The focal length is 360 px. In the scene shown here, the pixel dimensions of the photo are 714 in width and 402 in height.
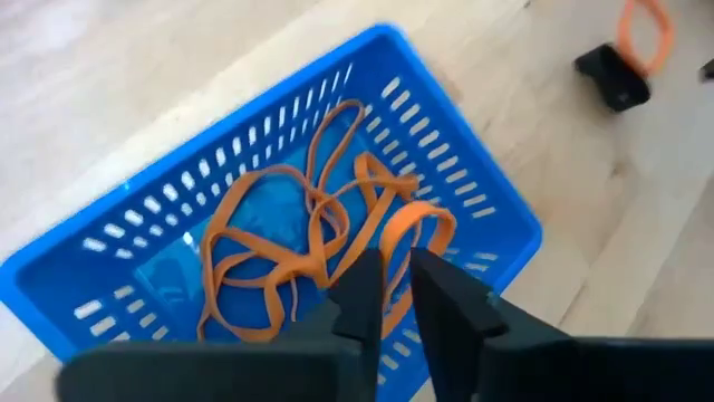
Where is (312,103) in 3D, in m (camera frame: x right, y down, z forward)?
(-0.019, -0.041, 0.148)

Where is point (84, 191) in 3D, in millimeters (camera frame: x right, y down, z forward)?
(-116, -5, 150)

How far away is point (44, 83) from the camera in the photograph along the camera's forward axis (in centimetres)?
15.0

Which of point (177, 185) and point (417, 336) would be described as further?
point (417, 336)

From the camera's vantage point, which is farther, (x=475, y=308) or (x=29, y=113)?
(x=29, y=113)

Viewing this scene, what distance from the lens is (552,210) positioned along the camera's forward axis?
0.23 meters

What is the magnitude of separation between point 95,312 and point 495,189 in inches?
6.02

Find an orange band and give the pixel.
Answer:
[401, 221]

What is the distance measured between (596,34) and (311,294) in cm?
27.7

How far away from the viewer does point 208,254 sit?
15.3cm

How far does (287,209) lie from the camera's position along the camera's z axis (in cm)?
17.5

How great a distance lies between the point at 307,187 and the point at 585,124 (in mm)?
204

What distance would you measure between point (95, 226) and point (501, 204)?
14.7cm

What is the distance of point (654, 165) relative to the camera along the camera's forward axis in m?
0.27

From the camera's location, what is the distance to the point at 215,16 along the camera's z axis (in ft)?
0.58

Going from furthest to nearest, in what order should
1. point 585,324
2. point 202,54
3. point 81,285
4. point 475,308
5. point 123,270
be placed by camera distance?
point 585,324
point 202,54
point 123,270
point 81,285
point 475,308

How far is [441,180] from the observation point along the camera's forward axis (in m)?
0.17

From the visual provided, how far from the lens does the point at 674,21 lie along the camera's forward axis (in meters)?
0.30
